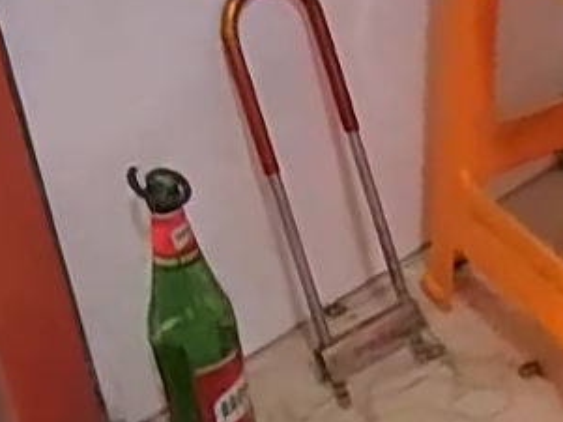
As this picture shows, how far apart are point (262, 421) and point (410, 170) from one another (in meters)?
0.508

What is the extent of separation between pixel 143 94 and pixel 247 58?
129 millimetres

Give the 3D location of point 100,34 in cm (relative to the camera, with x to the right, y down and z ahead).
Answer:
(-16.1, -15.8, 103.0)

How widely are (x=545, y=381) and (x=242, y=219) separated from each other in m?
0.310

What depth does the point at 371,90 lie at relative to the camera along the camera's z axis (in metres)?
1.315

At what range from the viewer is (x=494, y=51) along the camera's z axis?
108.7 centimetres

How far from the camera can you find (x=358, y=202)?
129.8 centimetres

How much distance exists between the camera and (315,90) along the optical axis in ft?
3.781

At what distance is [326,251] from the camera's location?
4.356 feet

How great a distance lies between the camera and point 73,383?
3.738 ft

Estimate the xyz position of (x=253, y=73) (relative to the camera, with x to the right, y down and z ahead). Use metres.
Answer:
(-0.027, -0.133, 1.110)

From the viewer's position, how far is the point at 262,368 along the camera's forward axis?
106.1 cm

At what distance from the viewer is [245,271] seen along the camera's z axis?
3.439 feet

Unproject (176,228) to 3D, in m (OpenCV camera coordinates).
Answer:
(-0.078, 0.013, 0.868)

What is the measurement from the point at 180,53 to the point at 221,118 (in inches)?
7.65

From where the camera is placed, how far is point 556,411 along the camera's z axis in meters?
1.016
